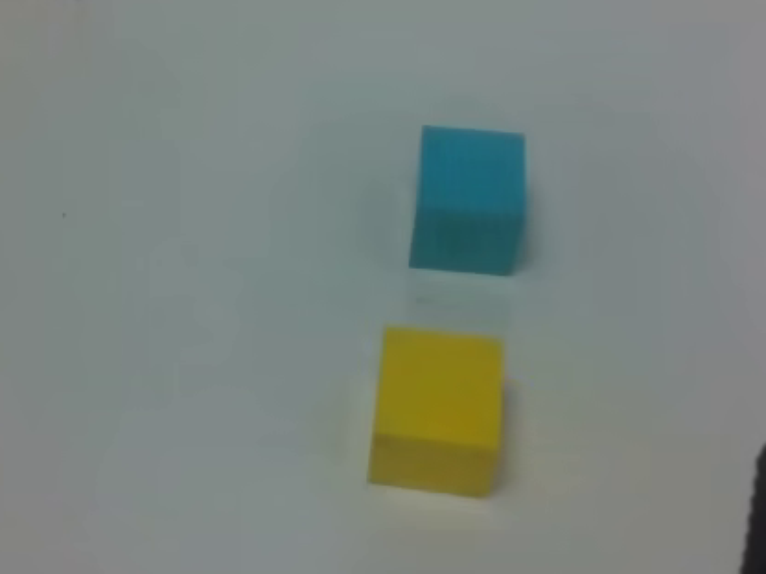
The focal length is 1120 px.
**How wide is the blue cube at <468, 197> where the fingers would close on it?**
3.9 cm

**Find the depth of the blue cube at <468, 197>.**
40.6 cm

